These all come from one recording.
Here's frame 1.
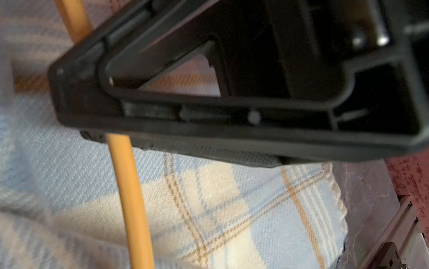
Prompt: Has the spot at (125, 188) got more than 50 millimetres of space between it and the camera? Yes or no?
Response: yes

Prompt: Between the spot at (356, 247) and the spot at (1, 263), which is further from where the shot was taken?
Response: The spot at (356, 247) is the farther one.

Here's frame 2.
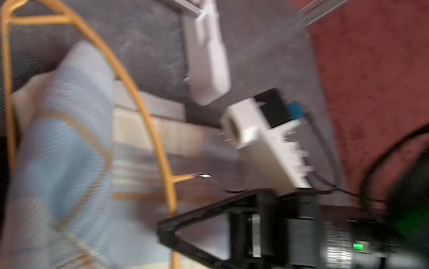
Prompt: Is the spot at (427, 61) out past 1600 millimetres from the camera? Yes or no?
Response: no

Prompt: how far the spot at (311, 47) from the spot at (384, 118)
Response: roughly 229 millimetres

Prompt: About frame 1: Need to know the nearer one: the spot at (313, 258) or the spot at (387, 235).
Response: The spot at (313, 258) is nearer.

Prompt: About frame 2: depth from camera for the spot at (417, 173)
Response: About 218 millimetres.

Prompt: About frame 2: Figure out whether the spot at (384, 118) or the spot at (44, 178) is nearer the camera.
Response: The spot at (44, 178), by the look of it.

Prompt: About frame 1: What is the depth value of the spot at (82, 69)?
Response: Around 71 millimetres.

